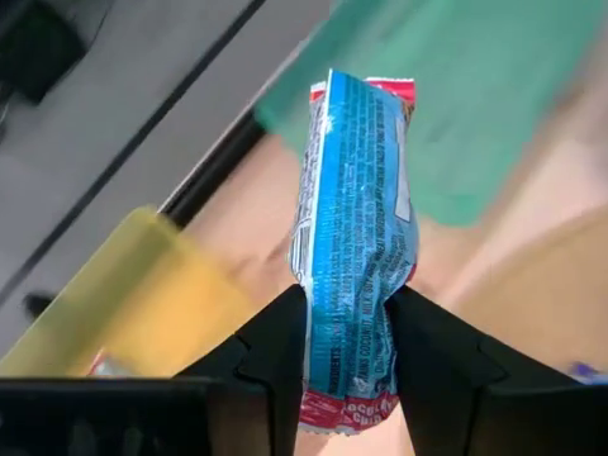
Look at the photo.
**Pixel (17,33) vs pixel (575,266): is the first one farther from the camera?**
yes

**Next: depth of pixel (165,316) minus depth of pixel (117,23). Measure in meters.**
about -2.09 m

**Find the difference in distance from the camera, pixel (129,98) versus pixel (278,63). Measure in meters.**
about 0.33 m

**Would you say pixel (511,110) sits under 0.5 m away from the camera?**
yes

